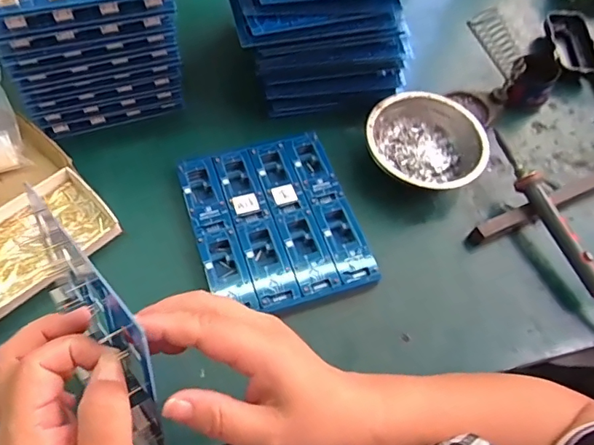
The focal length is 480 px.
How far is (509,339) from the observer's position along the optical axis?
0.455 meters

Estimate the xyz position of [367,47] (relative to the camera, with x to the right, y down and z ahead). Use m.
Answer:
(0.076, -0.187, 0.514)

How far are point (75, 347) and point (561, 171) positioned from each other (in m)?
0.512

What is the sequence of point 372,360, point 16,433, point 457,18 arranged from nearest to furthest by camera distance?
point 16,433 < point 372,360 < point 457,18

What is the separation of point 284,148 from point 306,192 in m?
0.062

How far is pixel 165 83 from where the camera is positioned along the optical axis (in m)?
0.529

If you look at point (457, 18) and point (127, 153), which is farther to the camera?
point (457, 18)

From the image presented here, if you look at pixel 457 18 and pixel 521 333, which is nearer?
pixel 521 333

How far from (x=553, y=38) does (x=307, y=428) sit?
1.864ft

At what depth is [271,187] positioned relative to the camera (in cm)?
50.6

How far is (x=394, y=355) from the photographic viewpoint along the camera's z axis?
445 mm

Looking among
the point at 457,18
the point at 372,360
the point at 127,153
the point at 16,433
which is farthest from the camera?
the point at 457,18

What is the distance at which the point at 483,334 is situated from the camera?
46.1cm

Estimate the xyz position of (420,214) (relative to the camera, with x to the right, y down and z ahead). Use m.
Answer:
(0.131, -0.008, 0.515)

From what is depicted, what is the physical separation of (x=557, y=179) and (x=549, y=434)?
30.3cm

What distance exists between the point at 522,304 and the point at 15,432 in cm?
43.1

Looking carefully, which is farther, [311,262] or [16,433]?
[311,262]

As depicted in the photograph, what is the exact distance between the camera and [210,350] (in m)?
0.235

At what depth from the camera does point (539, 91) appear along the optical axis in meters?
0.557

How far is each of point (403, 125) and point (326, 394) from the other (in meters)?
0.371

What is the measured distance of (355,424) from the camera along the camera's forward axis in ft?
0.854

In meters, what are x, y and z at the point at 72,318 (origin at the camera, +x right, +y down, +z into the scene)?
(-0.119, 0.051, 0.250)

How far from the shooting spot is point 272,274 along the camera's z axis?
45.8 cm
